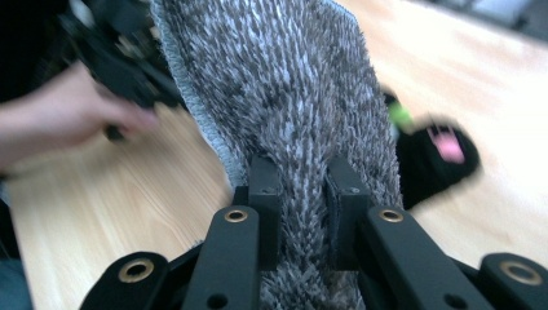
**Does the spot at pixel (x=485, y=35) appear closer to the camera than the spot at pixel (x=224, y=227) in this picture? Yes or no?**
No

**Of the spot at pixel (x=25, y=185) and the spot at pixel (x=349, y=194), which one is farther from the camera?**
The spot at pixel (x=25, y=185)

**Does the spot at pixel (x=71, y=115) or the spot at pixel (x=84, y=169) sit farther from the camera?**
The spot at pixel (x=84, y=169)

